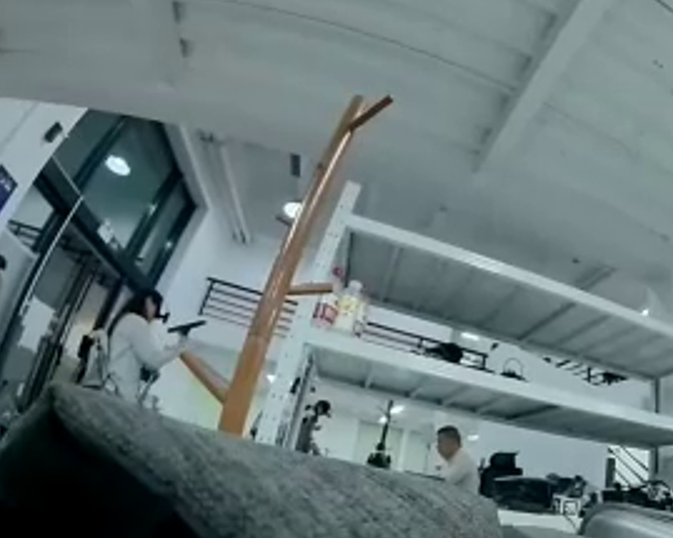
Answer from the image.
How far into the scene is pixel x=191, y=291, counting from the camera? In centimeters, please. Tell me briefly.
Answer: Pixel x=191, y=291 sits 761.8 centimeters from the camera.
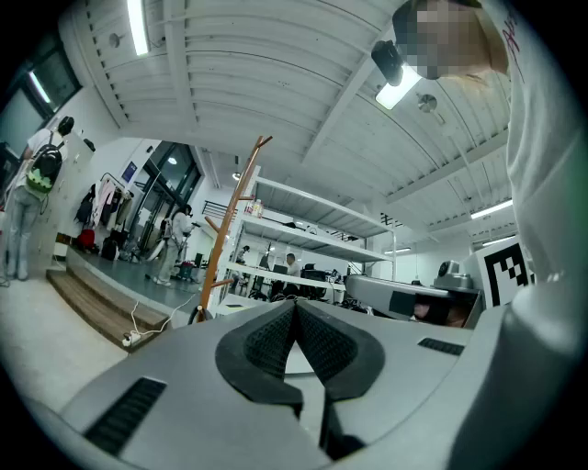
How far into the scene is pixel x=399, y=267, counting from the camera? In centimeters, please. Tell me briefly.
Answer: Pixel x=399, y=267 sits 474.6 centimeters from the camera.
